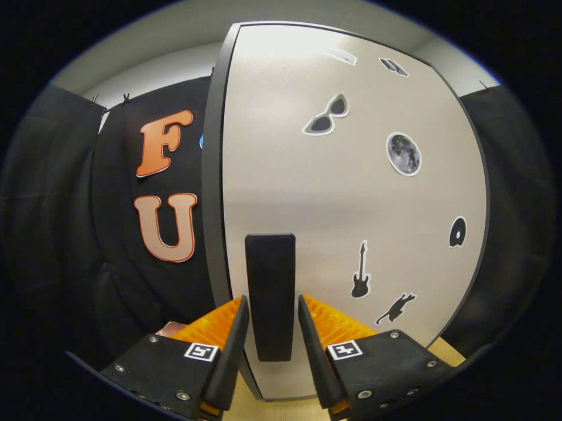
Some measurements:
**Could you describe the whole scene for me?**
A wide, round fisheye view shows a gripper with black and orange parts at a dark handle on a pale door. The door is decorated with pictures including sunglasses, a guitar and a leaping cat. Black cloth hangs on both sides, with large letters F and U on the left.

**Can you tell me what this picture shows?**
It shows a gripper with two dark fingers around a black vertical handle on a pale, fridge-like door decorated with stickers or magnets.

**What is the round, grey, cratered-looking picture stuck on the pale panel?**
It looks like a sticker or magnet of the moon.

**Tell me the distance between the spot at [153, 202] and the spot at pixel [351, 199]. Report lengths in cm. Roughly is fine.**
67

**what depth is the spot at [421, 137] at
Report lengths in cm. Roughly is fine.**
14

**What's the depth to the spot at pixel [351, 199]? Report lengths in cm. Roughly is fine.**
14

